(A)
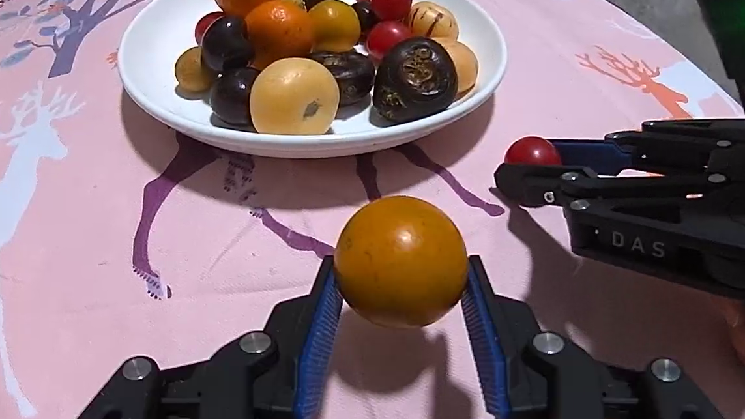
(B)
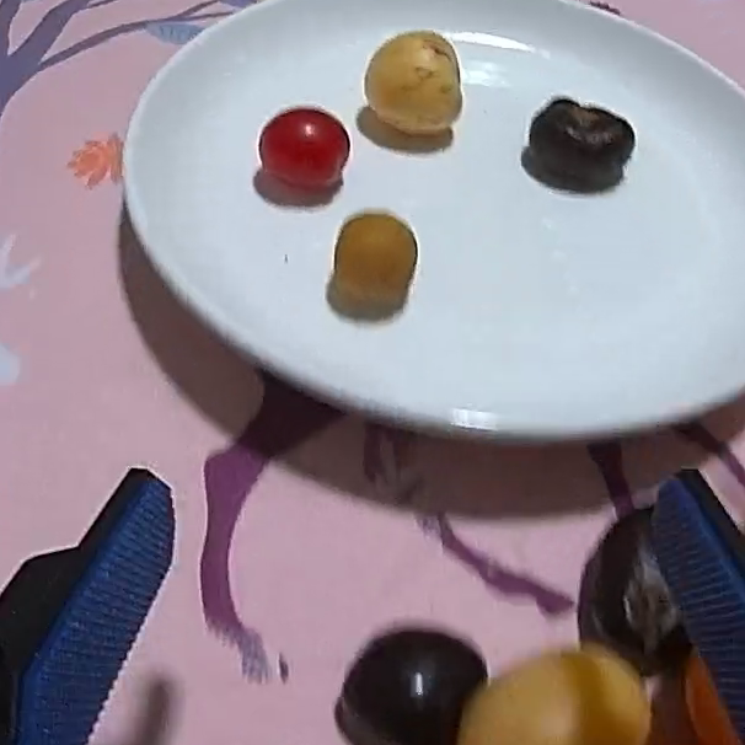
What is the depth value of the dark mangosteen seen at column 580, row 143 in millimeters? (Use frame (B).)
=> 276mm.
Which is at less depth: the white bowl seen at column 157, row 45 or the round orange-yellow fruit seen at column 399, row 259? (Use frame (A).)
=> The round orange-yellow fruit.
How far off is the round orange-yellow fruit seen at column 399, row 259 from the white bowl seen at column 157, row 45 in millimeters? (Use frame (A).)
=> 234mm.
